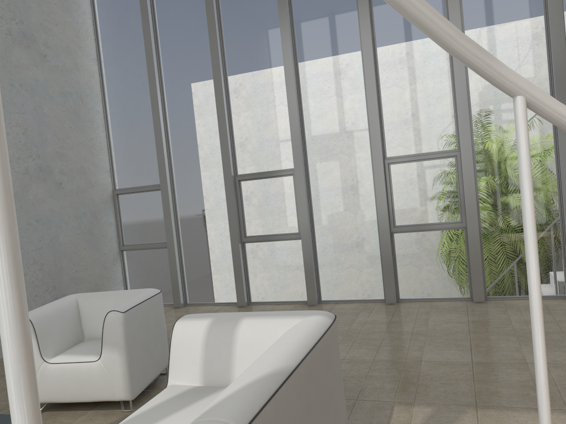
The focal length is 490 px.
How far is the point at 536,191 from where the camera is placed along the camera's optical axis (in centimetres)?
499

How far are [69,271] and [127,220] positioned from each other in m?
1.13

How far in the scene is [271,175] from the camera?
232 inches

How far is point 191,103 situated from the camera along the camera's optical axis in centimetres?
621

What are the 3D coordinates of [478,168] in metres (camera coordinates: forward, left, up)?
(5.15, -2.06, 0.46)

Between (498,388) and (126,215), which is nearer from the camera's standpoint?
(498,388)

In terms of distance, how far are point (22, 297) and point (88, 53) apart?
691 centimetres

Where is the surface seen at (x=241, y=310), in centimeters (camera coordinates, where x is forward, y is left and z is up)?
(586, 50, -118)

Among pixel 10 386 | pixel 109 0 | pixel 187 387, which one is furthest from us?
pixel 109 0

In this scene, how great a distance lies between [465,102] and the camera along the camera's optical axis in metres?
5.04

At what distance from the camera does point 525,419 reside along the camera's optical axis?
2668 mm

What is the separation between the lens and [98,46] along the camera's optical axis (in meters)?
6.60

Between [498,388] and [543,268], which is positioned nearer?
[498,388]

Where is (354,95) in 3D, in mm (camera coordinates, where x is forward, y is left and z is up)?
(5526, -807, 1318)

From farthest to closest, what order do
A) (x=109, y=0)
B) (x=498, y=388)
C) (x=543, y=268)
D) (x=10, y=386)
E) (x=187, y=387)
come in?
(x=109, y=0), (x=543, y=268), (x=498, y=388), (x=187, y=387), (x=10, y=386)

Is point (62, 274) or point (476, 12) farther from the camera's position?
point (62, 274)

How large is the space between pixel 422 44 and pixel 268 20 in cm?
181

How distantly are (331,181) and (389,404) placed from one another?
10.1 ft

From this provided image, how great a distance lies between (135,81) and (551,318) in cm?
550

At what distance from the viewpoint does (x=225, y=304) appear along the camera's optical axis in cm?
624

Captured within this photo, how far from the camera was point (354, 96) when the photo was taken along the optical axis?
18.1 feet

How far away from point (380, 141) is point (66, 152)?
372 cm

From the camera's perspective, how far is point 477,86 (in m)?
5.10
